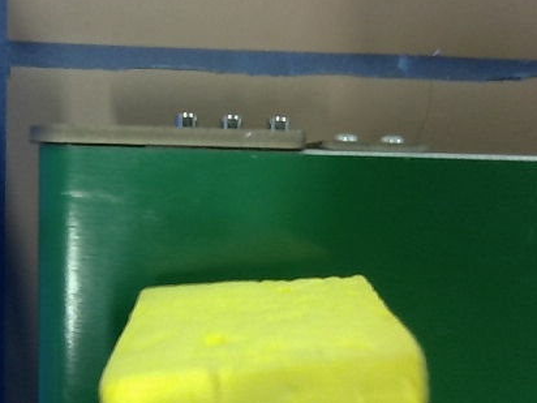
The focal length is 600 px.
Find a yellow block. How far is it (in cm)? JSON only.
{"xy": [266, 398], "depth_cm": 12.2}
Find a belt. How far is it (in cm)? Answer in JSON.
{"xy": [494, 256], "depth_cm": 18.6}
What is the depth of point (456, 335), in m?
0.187
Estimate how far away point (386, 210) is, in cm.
18.2
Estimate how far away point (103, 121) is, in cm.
24.2
